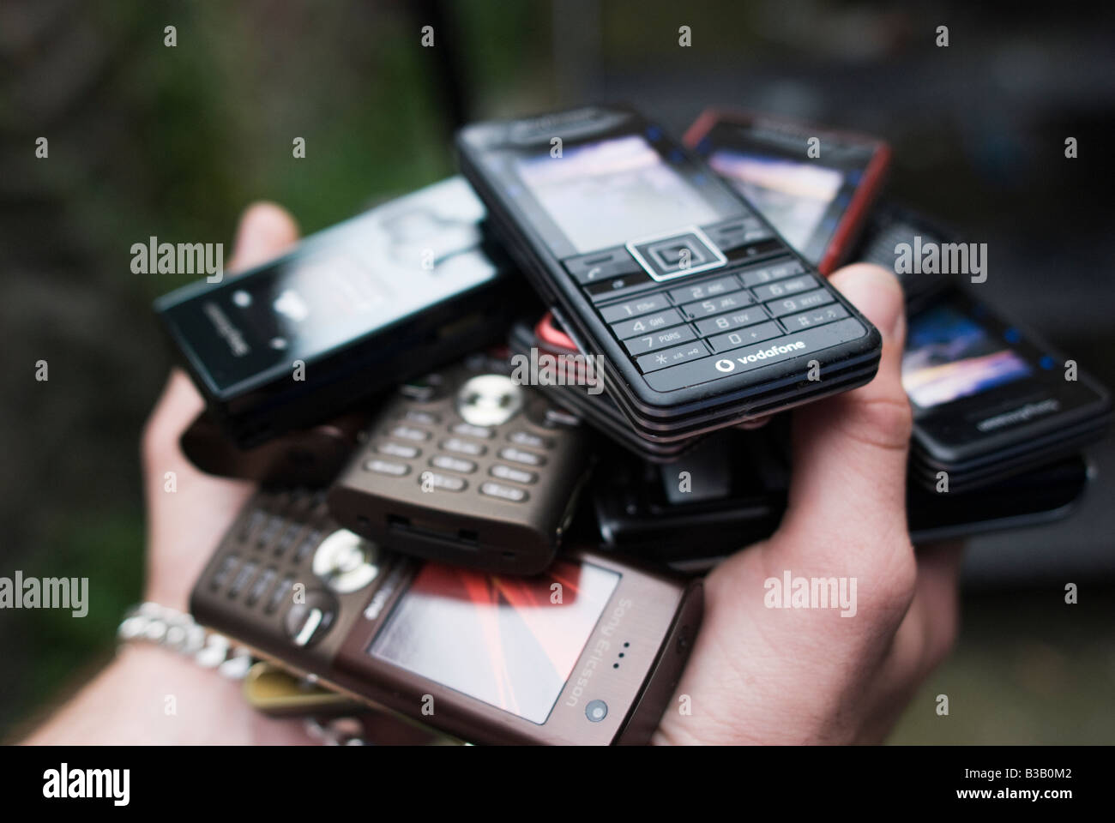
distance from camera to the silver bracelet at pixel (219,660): 27 cm
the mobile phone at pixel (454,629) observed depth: 22 cm
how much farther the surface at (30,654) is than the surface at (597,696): 16 cm
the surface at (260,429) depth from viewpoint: 23 cm
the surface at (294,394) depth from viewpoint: 23 cm
